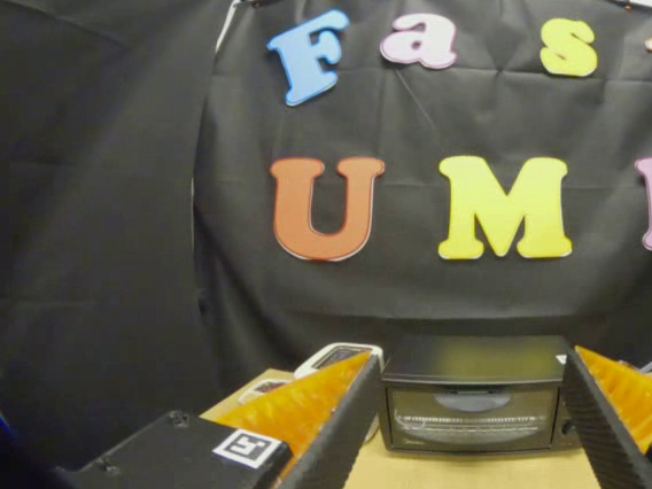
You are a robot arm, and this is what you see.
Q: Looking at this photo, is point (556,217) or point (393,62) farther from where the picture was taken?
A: Probably point (393,62).
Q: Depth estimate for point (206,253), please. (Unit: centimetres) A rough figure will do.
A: Estimated at 109 cm.
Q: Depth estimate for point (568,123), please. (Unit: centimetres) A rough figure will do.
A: 81 cm, roughly.
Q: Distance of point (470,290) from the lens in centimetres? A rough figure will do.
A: 84 cm from the camera.
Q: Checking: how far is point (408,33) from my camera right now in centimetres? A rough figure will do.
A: I'd estimate 97 cm.
